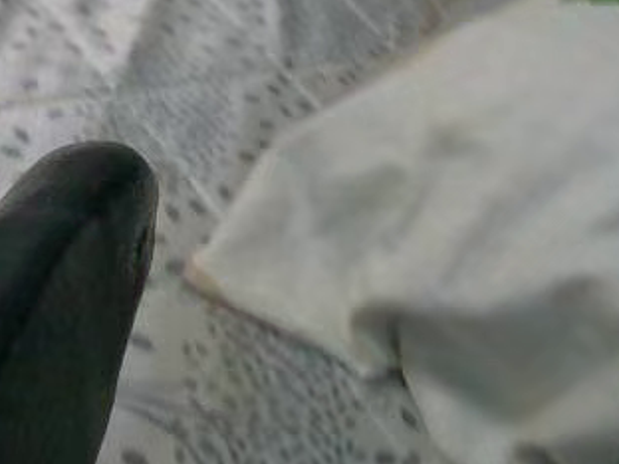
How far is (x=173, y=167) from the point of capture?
0.34m

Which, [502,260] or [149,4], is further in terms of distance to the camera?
[149,4]

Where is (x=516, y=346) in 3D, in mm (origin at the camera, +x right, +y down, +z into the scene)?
(67, 37, 262)

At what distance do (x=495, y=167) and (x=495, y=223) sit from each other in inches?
0.81

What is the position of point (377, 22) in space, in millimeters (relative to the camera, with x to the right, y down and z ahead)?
(44, -130, 494)

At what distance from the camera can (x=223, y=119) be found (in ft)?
1.22

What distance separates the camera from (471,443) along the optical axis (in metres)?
0.29

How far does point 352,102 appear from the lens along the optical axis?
314mm

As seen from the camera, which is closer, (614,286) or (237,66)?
(614,286)

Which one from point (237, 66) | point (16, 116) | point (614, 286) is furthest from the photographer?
point (237, 66)

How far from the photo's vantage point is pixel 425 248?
10.88 inches

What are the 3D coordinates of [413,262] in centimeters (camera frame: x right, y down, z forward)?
(3.6, 1.0, 27.7)

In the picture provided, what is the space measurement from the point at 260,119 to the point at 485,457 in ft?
0.59

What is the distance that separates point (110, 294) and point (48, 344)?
1.6 cm

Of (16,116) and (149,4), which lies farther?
(149,4)

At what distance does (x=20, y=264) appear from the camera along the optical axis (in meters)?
0.07

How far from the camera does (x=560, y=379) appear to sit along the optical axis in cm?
25.7

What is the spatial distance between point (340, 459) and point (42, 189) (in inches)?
8.19

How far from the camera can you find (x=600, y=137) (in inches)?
10.43

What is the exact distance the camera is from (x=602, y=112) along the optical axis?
0.884ft

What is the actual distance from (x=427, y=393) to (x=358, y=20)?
0.27 meters

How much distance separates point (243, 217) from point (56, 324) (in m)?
0.24

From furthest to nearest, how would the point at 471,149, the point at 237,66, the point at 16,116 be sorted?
1. the point at 237,66
2. the point at 16,116
3. the point at 471,149
